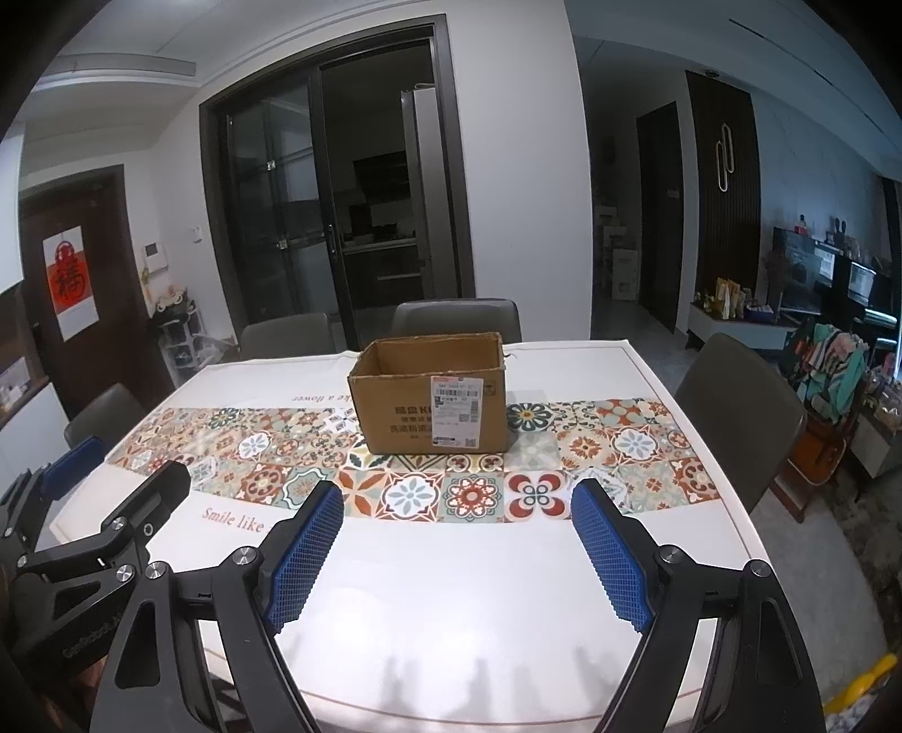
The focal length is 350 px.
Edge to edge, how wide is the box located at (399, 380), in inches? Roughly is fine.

9 in

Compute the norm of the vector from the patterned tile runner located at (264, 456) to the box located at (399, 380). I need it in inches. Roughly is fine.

13 in

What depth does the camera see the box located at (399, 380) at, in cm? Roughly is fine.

49 cm

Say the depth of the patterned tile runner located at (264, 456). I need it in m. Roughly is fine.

0.59 m

